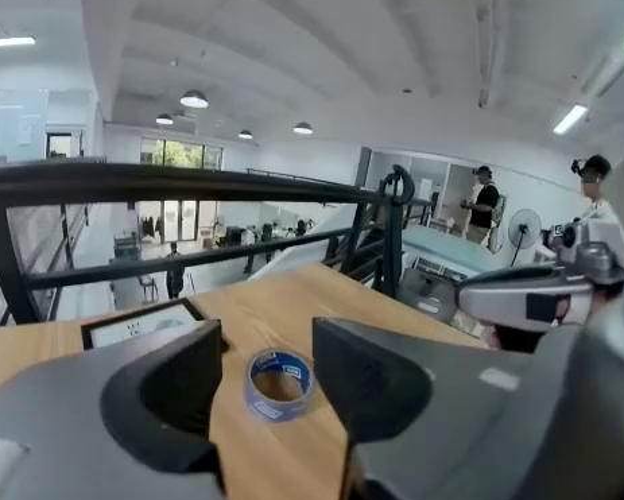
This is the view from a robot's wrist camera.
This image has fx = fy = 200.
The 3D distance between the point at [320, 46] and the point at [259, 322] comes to 4.92 metres.
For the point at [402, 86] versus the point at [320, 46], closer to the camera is the point at [320, 46].
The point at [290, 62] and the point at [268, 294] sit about 5.43 metres from each other.
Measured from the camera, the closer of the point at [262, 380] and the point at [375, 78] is the point at [262, 380].
